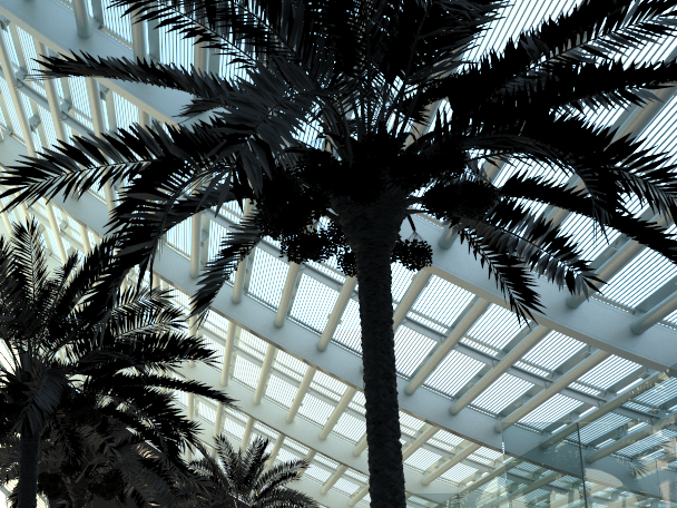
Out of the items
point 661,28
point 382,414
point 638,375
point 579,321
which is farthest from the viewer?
point 638,375

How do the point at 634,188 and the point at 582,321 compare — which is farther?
the point at 582,321

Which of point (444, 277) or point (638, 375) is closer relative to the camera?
point (444, 277)

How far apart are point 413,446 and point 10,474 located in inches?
377

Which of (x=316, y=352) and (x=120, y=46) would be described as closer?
(x=120, y=46)

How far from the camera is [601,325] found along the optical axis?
13.3 m

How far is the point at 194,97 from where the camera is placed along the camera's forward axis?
13.4 meters

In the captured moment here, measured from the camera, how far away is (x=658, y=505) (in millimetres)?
5112

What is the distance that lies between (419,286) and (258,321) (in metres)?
5.19

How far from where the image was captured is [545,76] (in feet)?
24.3

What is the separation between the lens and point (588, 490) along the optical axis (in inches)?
236

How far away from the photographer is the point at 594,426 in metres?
5.97

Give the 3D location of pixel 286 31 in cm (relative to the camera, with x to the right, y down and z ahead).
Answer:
(-37, -156, 719)

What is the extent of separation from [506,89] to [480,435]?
42.5 ft

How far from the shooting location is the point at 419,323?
53.5 ft

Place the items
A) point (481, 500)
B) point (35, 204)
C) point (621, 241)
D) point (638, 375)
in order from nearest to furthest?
point (481, 500)
point (621, 241)
point (638, 375)
point (35, 204)

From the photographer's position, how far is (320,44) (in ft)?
21.9

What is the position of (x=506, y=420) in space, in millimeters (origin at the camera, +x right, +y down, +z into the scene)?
(3170, 3143, 18211)

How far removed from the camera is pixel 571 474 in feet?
20.0

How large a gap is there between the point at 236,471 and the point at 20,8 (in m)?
13.7

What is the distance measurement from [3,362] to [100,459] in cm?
1621

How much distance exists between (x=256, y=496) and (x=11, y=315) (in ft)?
45.1

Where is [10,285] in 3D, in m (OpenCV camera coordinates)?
(-3.93, 0.38, 11.56)
